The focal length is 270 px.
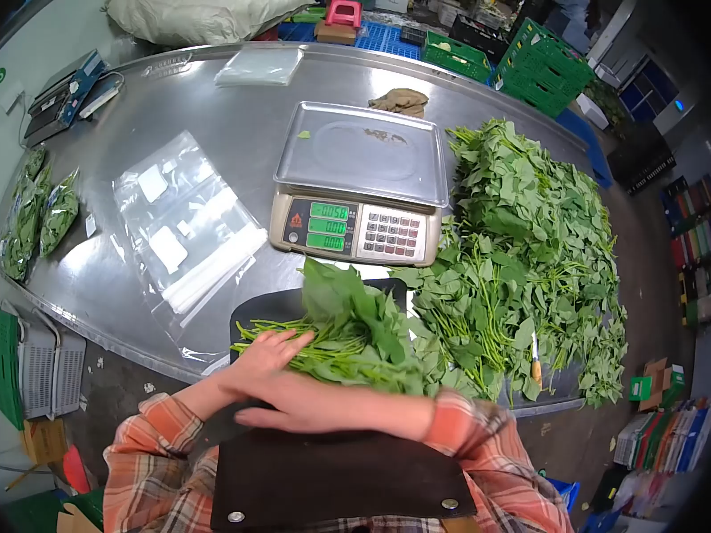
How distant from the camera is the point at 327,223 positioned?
518 mm

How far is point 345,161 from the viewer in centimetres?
50.4

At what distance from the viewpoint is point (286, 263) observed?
1.758 ft

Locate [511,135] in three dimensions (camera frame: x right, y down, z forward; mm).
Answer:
(369, -304, 511)

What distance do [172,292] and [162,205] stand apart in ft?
0.687

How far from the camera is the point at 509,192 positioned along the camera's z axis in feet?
1.582

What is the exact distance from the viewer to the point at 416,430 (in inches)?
10.14

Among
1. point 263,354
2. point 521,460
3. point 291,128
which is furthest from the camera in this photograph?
point 291,128

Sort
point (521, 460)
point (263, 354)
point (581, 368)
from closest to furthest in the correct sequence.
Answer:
1. point (521, 460)
2. point (263, 354)
3. point (581, 368)

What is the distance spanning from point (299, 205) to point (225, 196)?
188mm

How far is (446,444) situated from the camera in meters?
0.253

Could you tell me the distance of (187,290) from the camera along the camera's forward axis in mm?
483

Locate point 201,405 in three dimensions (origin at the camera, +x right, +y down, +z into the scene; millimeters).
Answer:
(-200, 183, 283)

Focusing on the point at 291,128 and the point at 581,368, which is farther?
the point at 581,368

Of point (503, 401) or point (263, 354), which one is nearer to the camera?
point (263, 354)

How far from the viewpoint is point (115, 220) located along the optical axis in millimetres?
492

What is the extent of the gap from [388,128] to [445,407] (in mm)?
548

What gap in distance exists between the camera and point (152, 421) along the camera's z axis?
0.736 ft

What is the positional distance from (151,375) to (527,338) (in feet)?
5.252

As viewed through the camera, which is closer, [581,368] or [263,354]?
[263,354]

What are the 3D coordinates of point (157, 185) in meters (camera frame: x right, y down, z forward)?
(-0.470, -0.196, 0.508)

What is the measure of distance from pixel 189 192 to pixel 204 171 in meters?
0.061

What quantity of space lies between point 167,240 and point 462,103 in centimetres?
99.1
